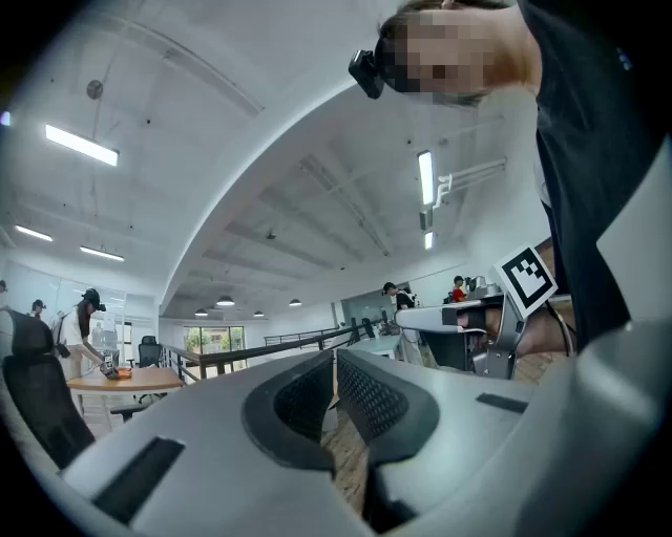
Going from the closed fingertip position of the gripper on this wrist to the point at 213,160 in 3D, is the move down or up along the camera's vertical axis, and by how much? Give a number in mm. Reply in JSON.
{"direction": "up", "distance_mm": 1694}

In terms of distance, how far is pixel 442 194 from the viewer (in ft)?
7.78

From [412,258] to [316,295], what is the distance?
462.7 cm

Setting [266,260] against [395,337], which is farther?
[266,260]

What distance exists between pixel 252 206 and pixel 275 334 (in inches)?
281.33

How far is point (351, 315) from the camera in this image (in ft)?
23.89

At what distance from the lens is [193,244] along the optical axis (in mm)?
1501

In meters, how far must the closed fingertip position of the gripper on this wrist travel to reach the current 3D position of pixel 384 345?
2.24

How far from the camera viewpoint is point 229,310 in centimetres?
688.9

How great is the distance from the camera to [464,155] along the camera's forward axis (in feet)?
7.17

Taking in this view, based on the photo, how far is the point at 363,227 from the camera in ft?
13.61

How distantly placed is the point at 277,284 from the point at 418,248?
6.69 metres

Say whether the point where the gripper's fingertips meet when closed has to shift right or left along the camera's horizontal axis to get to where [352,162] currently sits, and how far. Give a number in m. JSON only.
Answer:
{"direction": "right", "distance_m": 0.269}

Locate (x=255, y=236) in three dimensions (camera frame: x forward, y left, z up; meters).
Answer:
(4.087, 2.228, 0.915)

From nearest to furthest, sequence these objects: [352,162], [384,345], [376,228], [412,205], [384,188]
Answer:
[384,345]
[352,162]
[384,188]
[412,205]
[376,228]

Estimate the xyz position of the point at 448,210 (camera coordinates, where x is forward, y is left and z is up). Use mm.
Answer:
(3040, -2569, 1348)

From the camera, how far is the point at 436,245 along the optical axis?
5.67 m

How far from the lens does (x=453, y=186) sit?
90.99 inches

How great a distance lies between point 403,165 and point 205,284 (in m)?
7.87

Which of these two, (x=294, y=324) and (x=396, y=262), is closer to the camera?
(x=396, y=262)

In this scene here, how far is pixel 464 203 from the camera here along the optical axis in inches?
129.03

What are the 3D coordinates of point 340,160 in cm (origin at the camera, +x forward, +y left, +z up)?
(233.6, -8.1, 180.8)

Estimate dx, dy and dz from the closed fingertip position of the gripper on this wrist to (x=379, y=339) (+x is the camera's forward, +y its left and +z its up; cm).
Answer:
(249.8, -76.1, -118.4)

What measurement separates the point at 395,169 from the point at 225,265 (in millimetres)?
5922

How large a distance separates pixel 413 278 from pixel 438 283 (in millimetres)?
993

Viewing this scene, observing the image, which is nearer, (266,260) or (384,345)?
(384,345)

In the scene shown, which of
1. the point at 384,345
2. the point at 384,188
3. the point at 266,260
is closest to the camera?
the point at 384,345
